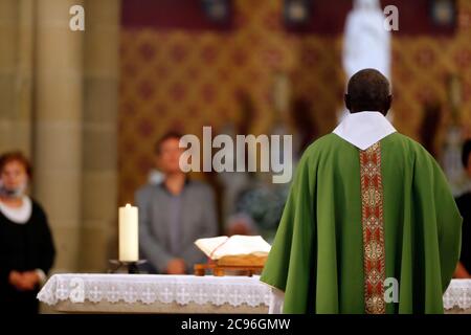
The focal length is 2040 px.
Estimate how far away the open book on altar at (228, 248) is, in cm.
880.5
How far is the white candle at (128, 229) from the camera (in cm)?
897.2
